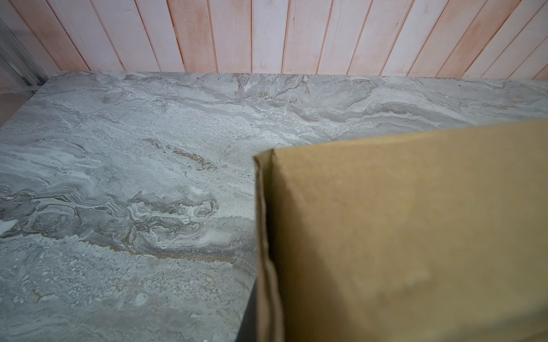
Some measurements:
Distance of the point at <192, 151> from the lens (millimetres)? 280
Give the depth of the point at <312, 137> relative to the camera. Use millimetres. 308
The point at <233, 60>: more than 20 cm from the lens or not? Yep
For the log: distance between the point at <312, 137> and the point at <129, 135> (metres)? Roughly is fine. 0.28
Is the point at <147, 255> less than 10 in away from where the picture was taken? Yep
